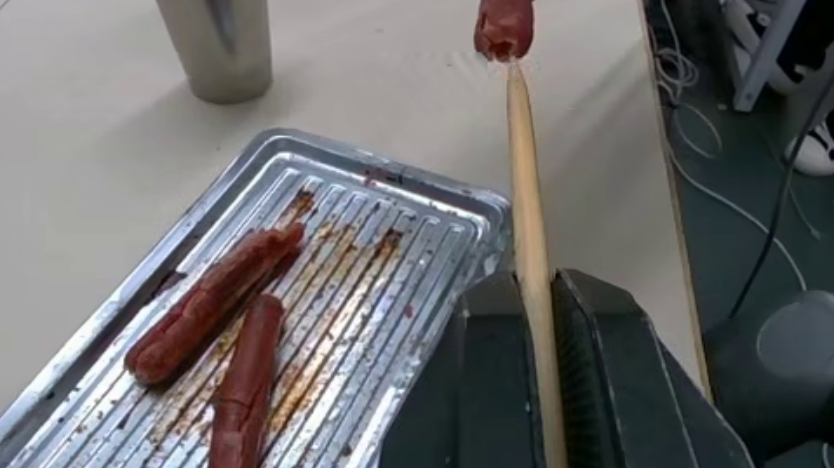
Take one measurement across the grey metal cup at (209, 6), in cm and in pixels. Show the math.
Actual span ≈ 5.2 cm
Opposite edges: (160, 10), (266, 2)
Span in the image = √((266 - 160)² + (10 - 2)²) = 106 px
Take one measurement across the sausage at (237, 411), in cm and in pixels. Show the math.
Actual span ≈ 1.8 cm
Opposite edges: (215, 408), (266, 416)
Span in the image = √((266 - 215)² + (416 - 408)²) = 52 px
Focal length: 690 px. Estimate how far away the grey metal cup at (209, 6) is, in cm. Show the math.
Depth = focal length · actual span / span in the image = 690 · 5.2 / 106 = 33.8 cm
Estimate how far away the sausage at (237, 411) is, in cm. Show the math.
Depth = focal length · actual span / span in the image = 690 · 1.8 / 52 = 23.9 cm
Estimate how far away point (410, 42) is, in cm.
43.0
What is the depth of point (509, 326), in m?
0.076
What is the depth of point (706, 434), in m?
0.065
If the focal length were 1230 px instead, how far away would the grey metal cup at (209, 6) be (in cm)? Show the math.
Depth = focal length · actual span / span in the image = 1230 · 5.2 / 106 = 60.3 cm
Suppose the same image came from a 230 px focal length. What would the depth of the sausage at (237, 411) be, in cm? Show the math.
Depth = focal length · actual span / span in the image = 230 · 1.8 / 52 = 8.0 cm
